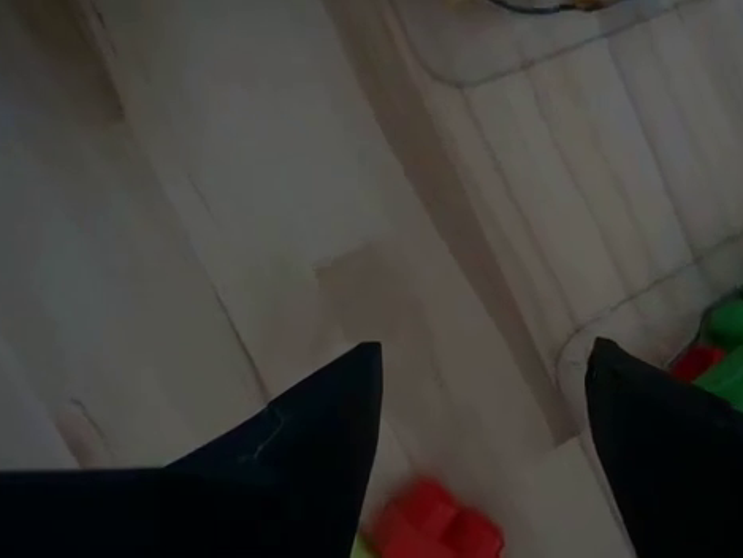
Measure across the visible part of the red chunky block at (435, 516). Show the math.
Actual size ≈ 6.1 cm
Edges: (373, 516), (488, 516)
Apparent size = 488 − 373 = 115 px
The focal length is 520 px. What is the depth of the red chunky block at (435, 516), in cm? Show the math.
Depth = focal length × actual size / apparent size = 520 × 6.1 / 115 = 27.6 cm
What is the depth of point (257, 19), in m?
0.26
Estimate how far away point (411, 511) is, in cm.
25.8
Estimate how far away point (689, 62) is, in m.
0.31
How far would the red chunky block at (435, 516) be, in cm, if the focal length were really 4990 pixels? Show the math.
Depth = focal length × actual size / apparent size = 4990 × 6.1 / 115 = 264.7 cm
